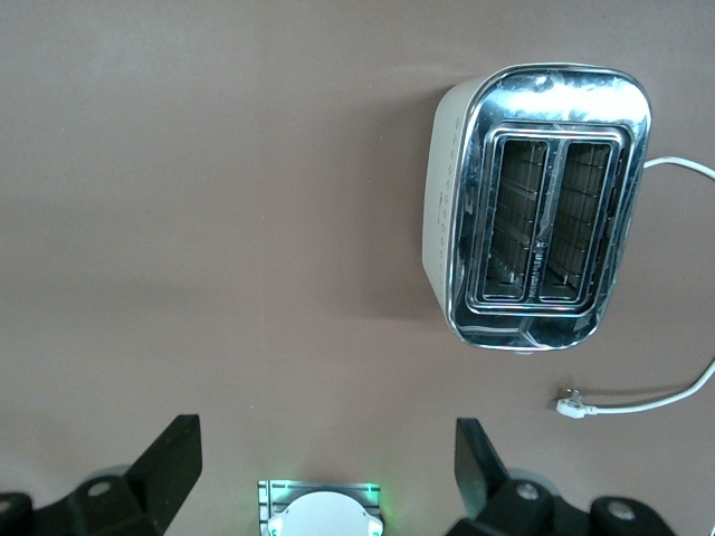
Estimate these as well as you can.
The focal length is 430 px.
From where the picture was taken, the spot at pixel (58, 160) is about 20 in away.
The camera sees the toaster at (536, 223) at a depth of 15 in.
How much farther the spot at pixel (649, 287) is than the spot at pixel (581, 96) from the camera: 10 in.
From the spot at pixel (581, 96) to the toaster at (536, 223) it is 4 in.
